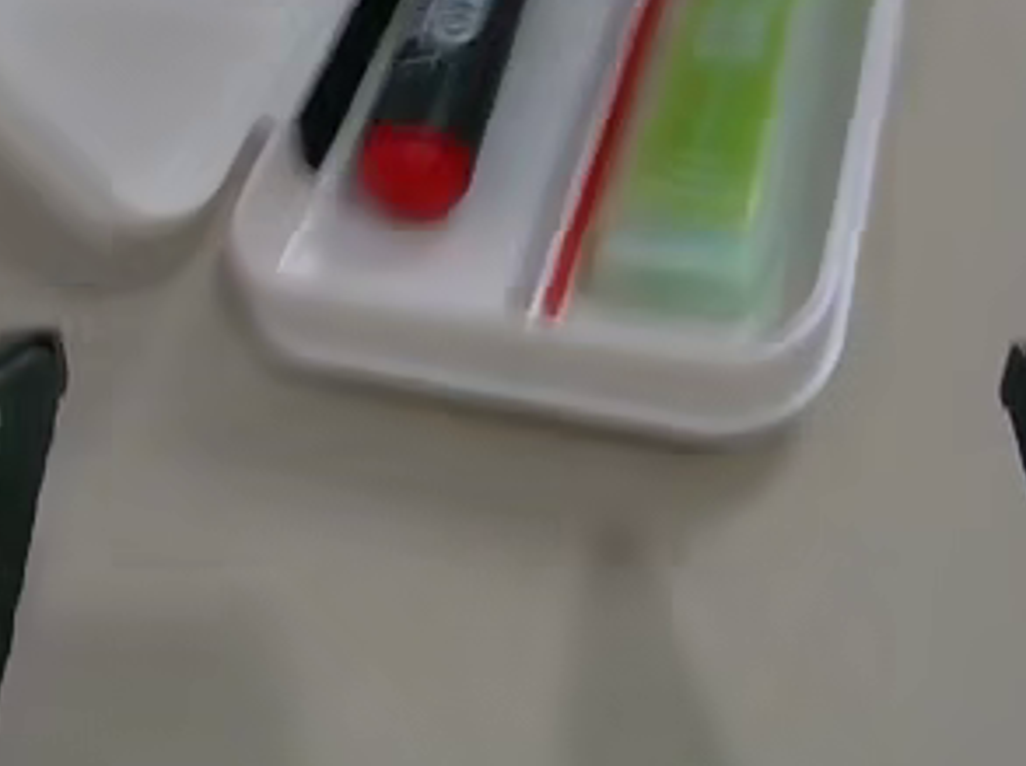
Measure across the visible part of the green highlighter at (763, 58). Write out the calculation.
Physical size: about 2.4 cm
Edge pixels: (666, 36), (823, 73)
Apparent size = sqrt((823 - 666)^2 + (73 - 36)^2) = 161 px
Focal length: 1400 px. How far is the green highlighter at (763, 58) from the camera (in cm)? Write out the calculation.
Depth = focal length * physical size / apparent size = 1400 * 2.4 / 161 = 20.9 cm
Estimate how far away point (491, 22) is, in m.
0.22
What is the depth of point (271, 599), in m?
0.18
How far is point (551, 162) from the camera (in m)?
0.22
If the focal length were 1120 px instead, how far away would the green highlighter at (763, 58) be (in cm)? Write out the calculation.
Depth = focal length * physical size / apparent size = 1120 * 2.4 / 161 = 16.7 cm
